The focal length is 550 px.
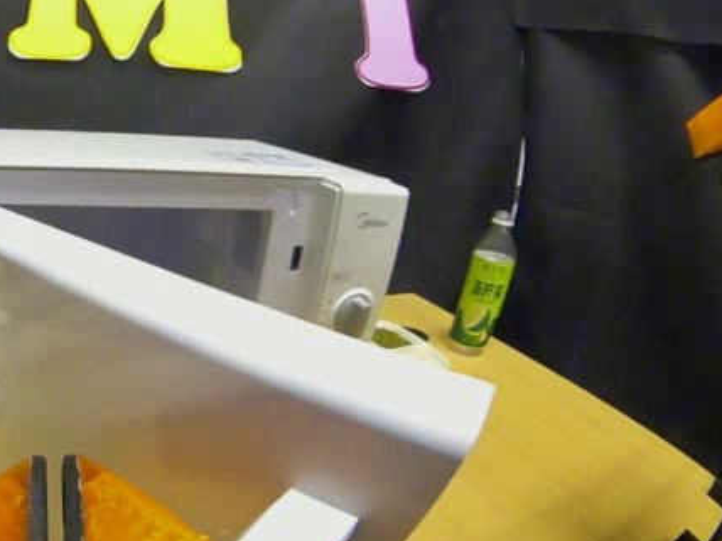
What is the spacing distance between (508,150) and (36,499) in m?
1.176

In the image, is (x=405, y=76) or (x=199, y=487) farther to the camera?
(x=405, y=76)

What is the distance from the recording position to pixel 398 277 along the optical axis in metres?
1.057

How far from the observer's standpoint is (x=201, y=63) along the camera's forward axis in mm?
706

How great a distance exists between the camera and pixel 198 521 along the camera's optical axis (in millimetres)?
138

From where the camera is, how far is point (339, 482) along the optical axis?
0.122 meters

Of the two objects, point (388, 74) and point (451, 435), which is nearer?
point (451, 435)

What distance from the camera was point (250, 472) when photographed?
12.9cm

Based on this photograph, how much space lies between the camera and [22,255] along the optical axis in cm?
14.2

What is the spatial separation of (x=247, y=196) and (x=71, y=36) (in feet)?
1.457

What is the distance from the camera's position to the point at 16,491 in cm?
10.2

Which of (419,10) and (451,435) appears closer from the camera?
(451,435)

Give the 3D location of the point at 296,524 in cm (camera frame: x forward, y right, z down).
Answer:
(11.8, -0.8, 6.8)

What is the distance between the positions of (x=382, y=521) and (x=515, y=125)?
1157 mm

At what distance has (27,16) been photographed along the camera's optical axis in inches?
20.34

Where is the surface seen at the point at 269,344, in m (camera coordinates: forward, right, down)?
(0.128, -0.021, 0.020)

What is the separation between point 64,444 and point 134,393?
45 mm

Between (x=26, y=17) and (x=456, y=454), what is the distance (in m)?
0.711

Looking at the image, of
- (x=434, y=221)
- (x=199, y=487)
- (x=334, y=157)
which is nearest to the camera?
(x=199, y=487)

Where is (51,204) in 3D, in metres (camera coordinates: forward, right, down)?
(0.280, -0.183, -0.045)

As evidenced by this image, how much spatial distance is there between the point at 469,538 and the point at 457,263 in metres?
0.800

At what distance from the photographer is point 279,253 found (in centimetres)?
41.1

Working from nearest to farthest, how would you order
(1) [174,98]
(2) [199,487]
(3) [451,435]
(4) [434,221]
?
1. (3) [451,435]
2. (2) [199,487]
3. (1) [174,98]
4. (4) [434,221]
